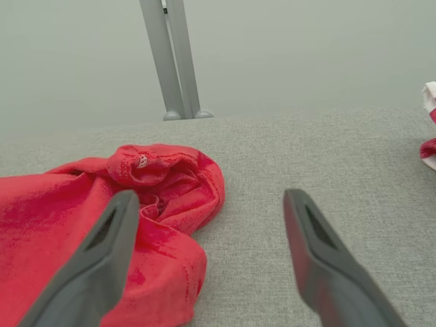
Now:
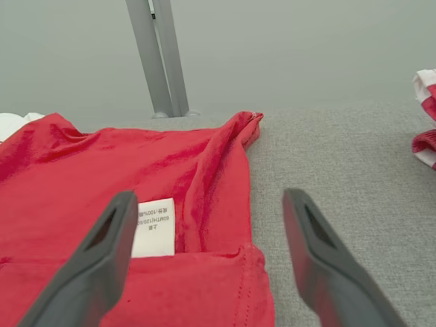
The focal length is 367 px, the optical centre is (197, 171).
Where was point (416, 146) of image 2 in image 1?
[424, 152]
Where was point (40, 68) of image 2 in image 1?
[55, 68]
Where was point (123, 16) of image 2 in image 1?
[137, 18]
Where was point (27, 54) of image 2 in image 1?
[43, 55]
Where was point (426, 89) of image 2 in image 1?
[434, 100]
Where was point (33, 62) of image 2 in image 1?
[48, 62]
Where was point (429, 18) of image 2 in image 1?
out of view
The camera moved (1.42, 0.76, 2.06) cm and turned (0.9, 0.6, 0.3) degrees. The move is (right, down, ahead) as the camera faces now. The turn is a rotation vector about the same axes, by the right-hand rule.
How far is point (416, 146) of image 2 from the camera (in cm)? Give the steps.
In image 1: (424, 152)
Lens distortion: small
Corrected for the turn = (424, 152) rotated by (-0.9, -0.6, -0.3) degrees = (418, 157)
Shift in y = 157 − 146 = 11 px
Pixels from centre = 157 − 171 = -14 px
Depth = (focal length × move down − pixels from centre × move ahead) / shift = (367 × 0.76 − (-14) × 2.06) / 11 = (278.92 − (-28.84)) / 11 = 307.76 / 11 = 28.0 cm
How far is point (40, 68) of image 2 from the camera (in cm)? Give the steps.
In image 1: (55, 68)
Lens distortion: small
Corrected for the turn = (55, 68) rotated by (-0.9, -0.6, -0.3) degrees = (51, 75)
Shift in x = 51 − 40 = 11 px
Pixels from centre = 51 − 197 = -146 px
Depth = (focal length × move right − pixels from centre × move ahead) / shift = (367 × 1.42 − (-146) × 2.06) / 11 = (521.14 − (-300.76)) / 11 = 821.9 / 11 = 74.7 cm
